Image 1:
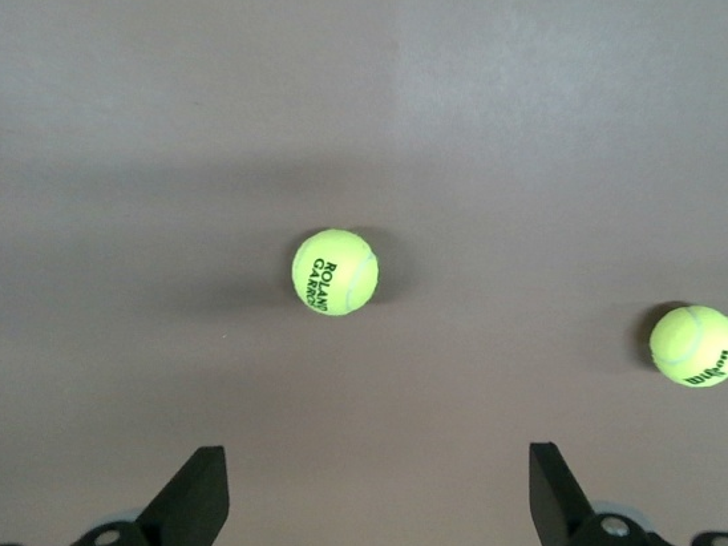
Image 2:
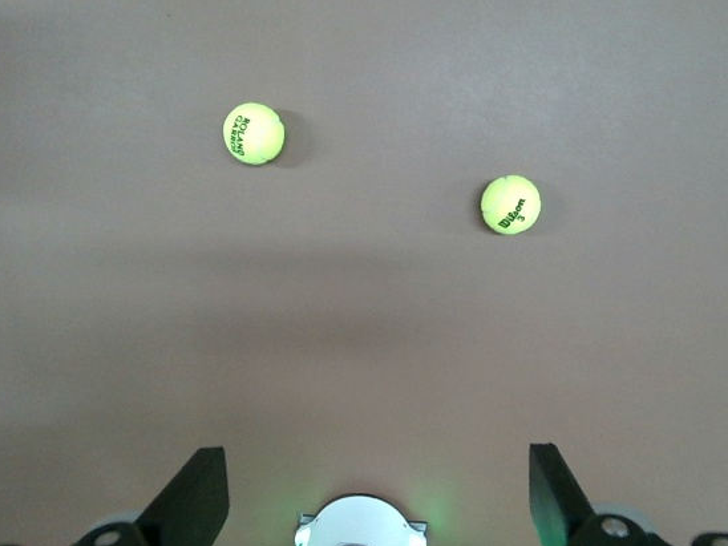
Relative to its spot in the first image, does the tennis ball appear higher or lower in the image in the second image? higher
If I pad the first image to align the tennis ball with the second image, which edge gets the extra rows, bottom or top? bottom
